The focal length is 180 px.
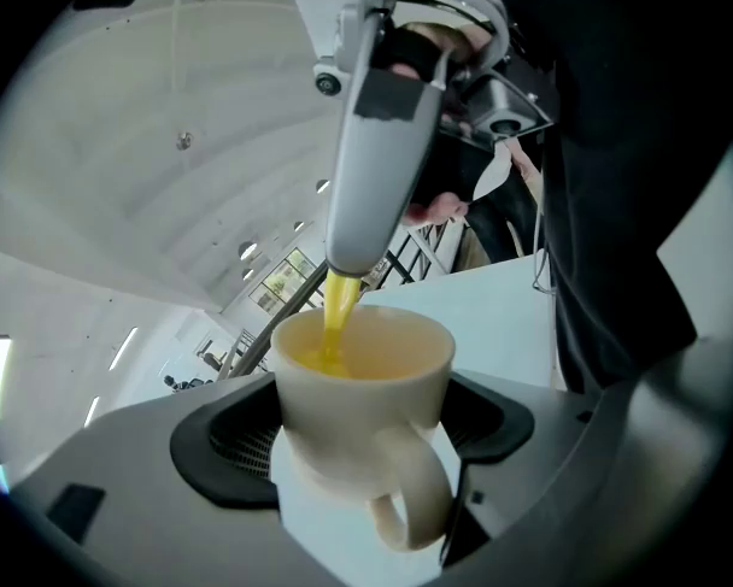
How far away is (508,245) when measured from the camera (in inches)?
31.83

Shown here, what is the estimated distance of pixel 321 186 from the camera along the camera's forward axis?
4.764 meters

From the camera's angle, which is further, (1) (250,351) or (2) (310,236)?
(2) (310,236)

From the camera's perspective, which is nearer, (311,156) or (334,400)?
(334,400)

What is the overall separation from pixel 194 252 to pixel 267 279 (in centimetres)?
289.8

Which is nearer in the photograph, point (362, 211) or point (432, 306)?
point (362, 211)

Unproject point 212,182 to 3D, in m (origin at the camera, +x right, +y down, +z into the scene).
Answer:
(-2.896, -2.071, 2.434)

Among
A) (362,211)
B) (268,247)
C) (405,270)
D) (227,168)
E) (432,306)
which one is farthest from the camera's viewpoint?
(268,247)

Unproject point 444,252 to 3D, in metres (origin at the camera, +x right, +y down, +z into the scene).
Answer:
(0.858, -0.447, 1.887)

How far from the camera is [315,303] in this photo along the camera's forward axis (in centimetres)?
797.3

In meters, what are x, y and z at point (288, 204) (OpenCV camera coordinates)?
(-2.676, -3.070, 5.555)

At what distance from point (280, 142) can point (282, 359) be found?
491.4cm

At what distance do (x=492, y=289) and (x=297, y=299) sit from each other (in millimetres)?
849

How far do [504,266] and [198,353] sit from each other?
5943mm

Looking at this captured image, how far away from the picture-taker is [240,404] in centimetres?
8.2

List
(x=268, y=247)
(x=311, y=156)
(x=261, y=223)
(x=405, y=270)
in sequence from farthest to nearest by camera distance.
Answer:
(x=268, y=247), (x=261, y=223), (x=311, y=156), (x=405, y=270)

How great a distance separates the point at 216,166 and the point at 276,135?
1.466m

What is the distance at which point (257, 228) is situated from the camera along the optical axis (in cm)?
524.0

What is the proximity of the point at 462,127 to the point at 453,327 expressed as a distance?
0.424 meters

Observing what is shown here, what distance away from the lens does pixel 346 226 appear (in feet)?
0.212

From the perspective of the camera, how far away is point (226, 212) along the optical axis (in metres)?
3.438

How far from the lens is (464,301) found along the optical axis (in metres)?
0.460

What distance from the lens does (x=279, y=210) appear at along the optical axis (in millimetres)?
5461
